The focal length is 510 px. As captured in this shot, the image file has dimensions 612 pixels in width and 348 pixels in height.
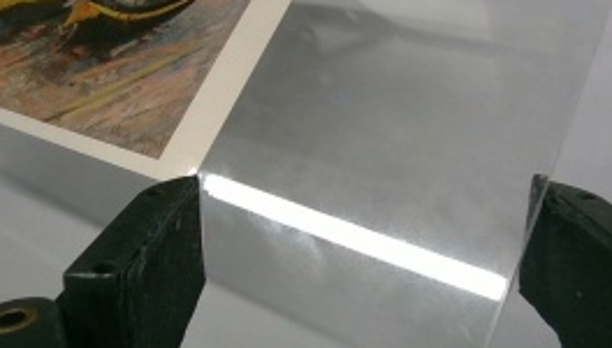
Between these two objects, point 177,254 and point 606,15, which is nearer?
point 177,254

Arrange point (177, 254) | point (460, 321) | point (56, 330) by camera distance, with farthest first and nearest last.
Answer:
point (460, 321), point (177, 254), point (56, 330)

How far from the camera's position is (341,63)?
211 mm

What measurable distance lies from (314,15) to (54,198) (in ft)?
0.47

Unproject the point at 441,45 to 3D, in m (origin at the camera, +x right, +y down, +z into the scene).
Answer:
(0.054, -0.051, 0.199)

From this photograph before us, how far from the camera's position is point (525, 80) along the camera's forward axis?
0.590 ft

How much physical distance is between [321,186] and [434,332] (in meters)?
0.07

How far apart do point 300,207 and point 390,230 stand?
0.114ft

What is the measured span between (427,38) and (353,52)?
31 mm

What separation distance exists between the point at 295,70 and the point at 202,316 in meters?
0.11

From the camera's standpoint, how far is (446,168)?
0.17m

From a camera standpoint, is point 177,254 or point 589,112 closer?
point 177,254

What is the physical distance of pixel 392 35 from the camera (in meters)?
0.21

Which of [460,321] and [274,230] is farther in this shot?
[274,230]

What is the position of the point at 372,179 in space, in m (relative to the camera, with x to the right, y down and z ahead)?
(0.024, 0.002, 0.180)

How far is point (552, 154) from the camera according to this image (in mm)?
163

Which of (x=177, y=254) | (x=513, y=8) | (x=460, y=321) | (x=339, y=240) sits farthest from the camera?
(x=513, y=8)

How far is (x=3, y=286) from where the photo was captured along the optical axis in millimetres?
211

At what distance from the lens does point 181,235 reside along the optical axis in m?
0.09

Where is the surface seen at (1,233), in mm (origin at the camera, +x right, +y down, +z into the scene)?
(-135, 26, 226)

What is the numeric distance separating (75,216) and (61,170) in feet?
0.10

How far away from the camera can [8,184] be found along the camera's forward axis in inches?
9.47

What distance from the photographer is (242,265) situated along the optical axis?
18.0 centimetres
